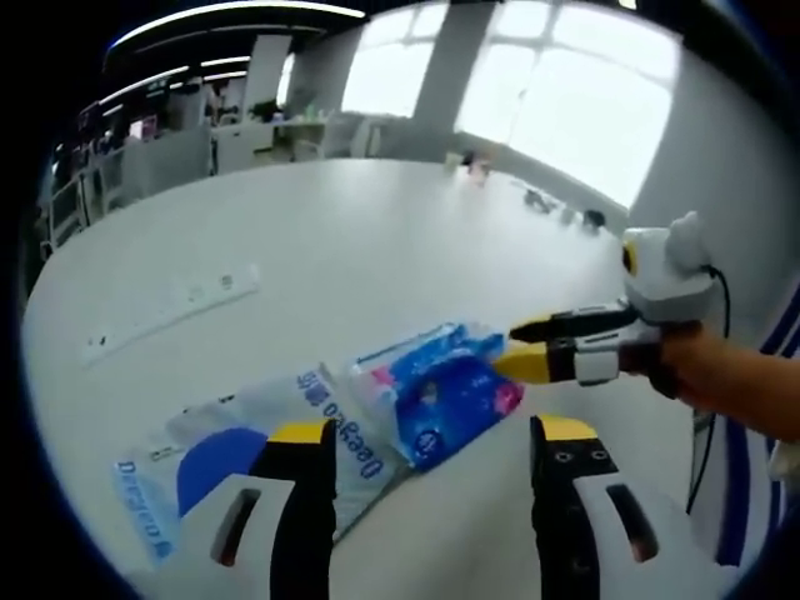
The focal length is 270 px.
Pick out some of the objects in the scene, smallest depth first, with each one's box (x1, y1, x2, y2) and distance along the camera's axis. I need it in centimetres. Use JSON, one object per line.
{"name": "small pink object", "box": [468, 159, 489, 186], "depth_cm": 92.6}
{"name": "small black object", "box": [525, 189, 552, 214], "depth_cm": 100.0}
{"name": "small black object", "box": [584, 210, 606, 229], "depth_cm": 104.2}

